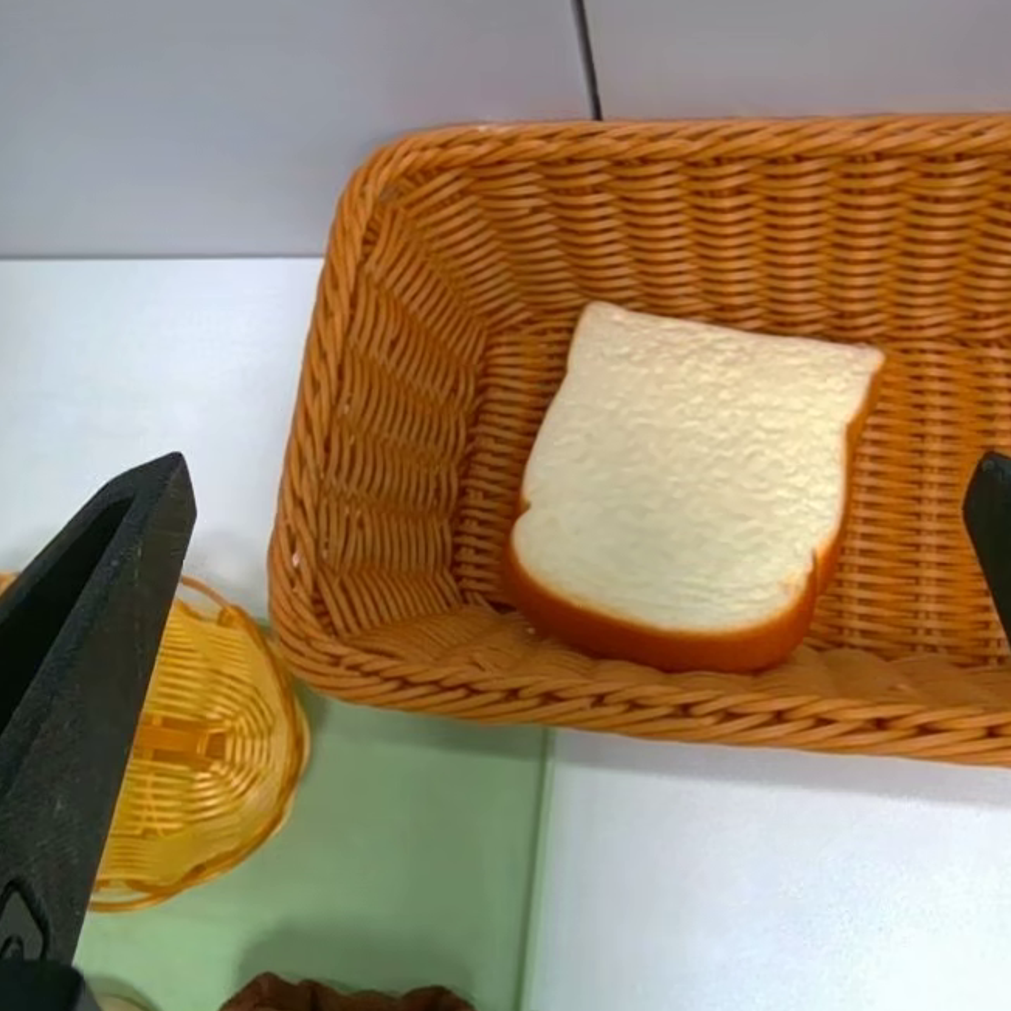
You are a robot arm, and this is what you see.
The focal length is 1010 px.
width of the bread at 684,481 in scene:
10.1 cm
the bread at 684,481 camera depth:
32.3 cm
